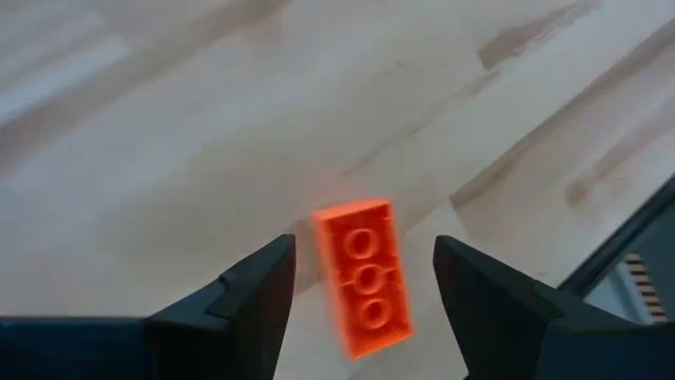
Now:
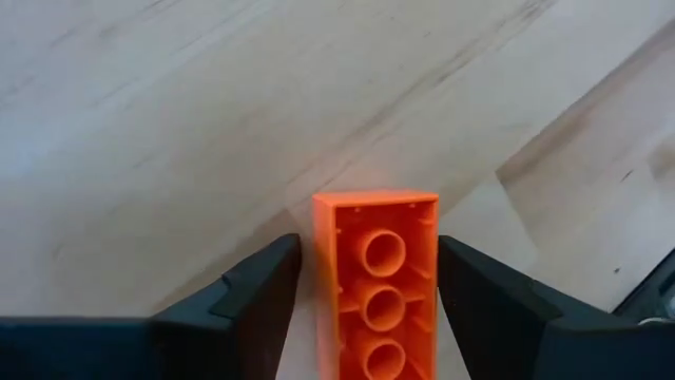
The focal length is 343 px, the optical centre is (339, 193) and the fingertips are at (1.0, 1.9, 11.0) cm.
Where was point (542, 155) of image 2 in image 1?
[485, 187]
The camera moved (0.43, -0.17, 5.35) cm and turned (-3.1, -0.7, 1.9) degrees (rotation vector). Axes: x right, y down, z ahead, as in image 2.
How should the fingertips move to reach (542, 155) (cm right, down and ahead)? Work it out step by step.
In image 1: (485, 187)
Lens distortion: small
With the camera's turn undone = (485, 187) rotated by (3.1, 0.7, -1.9) degrees = (490, 163)
Parallax in x = 490 - 542 = -52 px
Pixels from centre = 490 - 339 = 151 px
Depth = (focal length · move right - pixels from centre · move ahead) / parallax = (343 · 0.43 - 151 · 5.35) / (-52) = (147.49 - 807.85) / (-52) = -660.36 / (-52) = 12.7 cm
Right of the camera = (x - centre x) · depth / focal length = (542 - 339) · 12.7 / 343 = 7.5 cm
Down from the camera = (y - centre y) · depth / focal length = (155 - 193) · 12.7 / 343 = -1.4 cm
From the fingertips = (right, down, depth) - fingertips = (7.5, -1.4, 12.7) - (1.0, 1.9, 11.0) = (6.5, -3.3, 1.7) cm
Between the fingers? no
